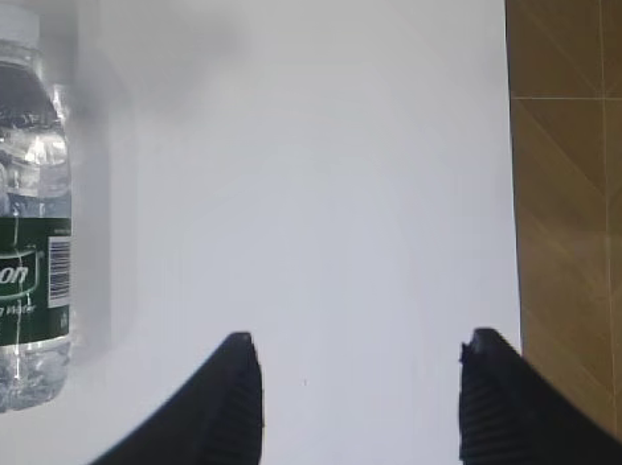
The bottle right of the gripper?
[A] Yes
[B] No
B
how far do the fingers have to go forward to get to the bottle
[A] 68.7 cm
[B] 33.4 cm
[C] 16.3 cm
C
